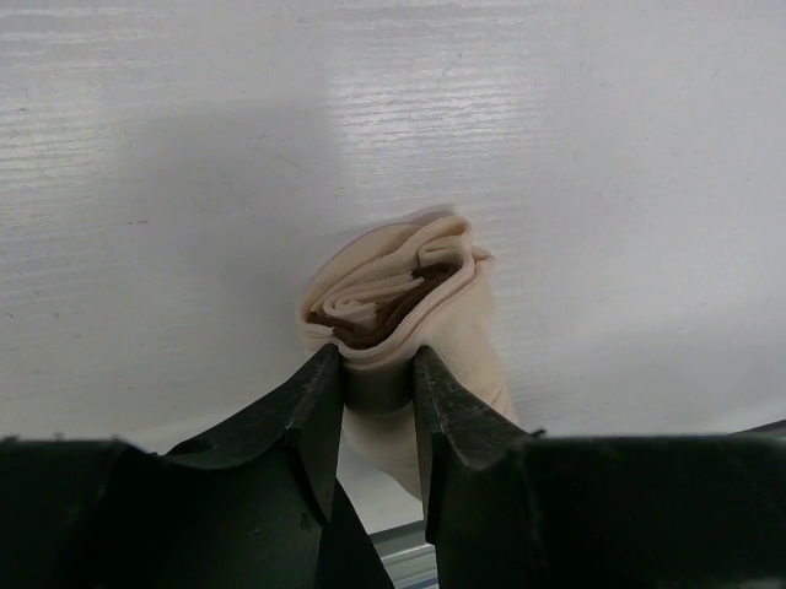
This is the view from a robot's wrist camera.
How far left/right must the TCP travel to sit in line with the bundled cream fabric sock at pixel (405, 288)? Reply in plain English.

That's 9mm to the right.

Work out how far the bundled cream fabric sock at pixel (405, 288) is from the camera's viewpoint. Reply in plain English.

Looks like 154mm.

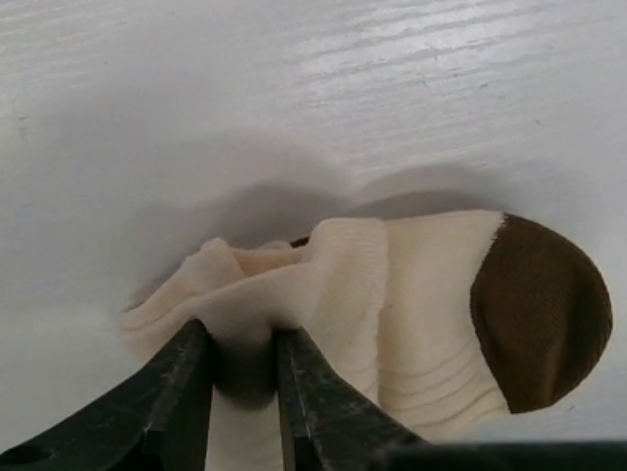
How far left/right must the TCP travel to sit in line with the bundled cream fabric sock at pixel (461, 319)? Reply in plain English.

That's 59mm to the right.

Work out how far the bundled cream fabric sock at pixel (461, 319) is from the camera's viewpoint. Reply in plain English.

Looks like 171mm.

